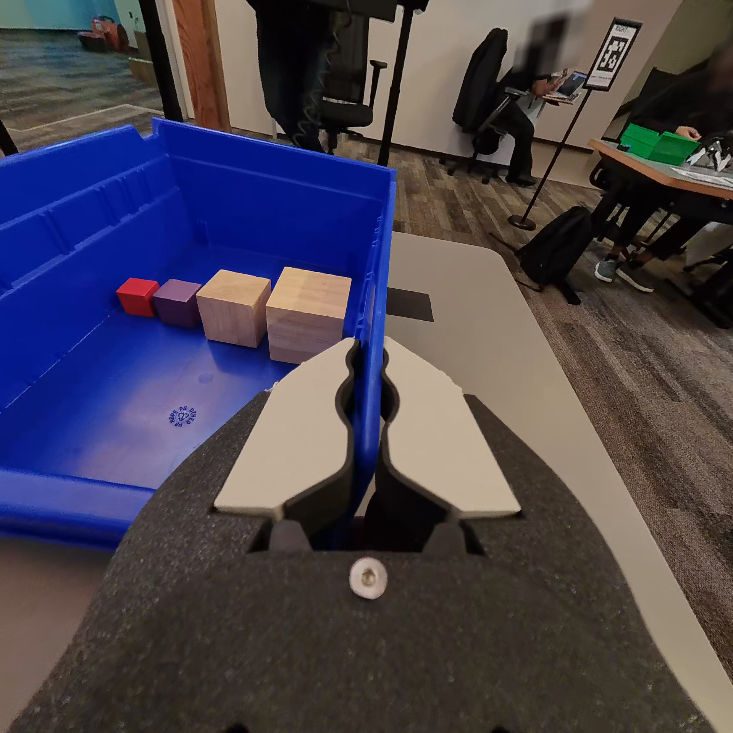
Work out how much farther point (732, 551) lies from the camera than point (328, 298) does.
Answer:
29.5 in
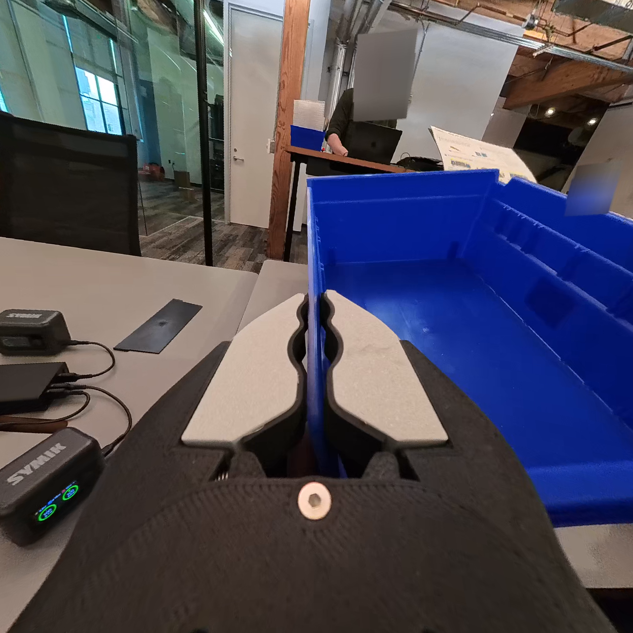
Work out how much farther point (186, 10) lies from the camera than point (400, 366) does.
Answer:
133.1 in
